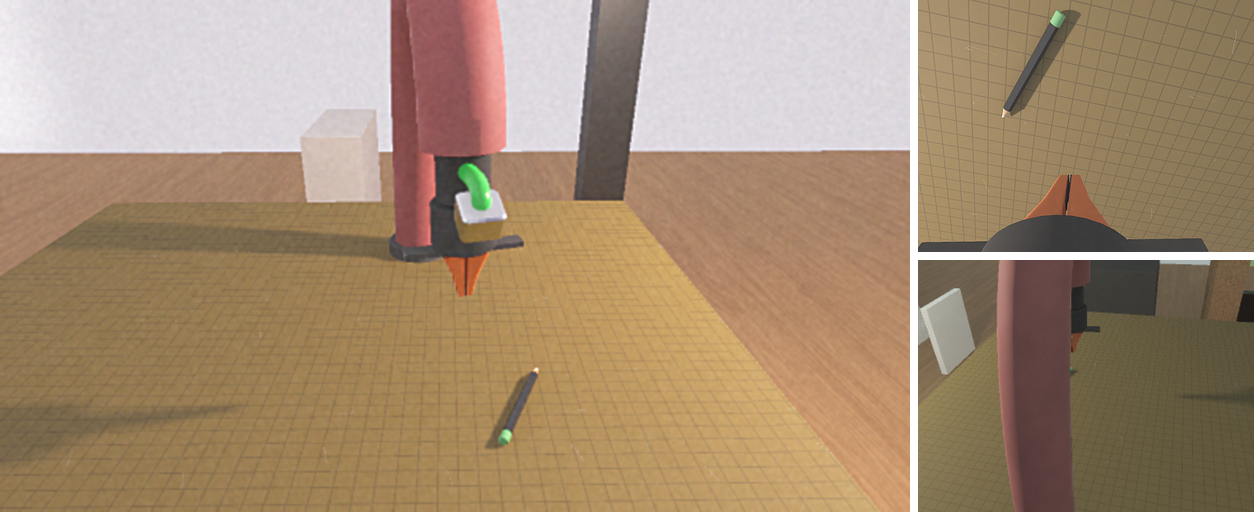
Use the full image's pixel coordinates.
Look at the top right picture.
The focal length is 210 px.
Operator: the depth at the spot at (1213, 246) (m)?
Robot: Roughly 0.301 m.
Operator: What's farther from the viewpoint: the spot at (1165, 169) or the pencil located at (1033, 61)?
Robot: The spot at (1165, 169).
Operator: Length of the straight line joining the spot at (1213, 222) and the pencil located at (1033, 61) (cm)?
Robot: Roughly 29.9 cm.
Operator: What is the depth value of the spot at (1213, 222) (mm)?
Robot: Roughly 280 mm.
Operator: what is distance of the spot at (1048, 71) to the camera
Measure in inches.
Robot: Roughly 7.8 in.
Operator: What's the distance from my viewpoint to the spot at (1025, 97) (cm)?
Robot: Roughly 21.0 cm.
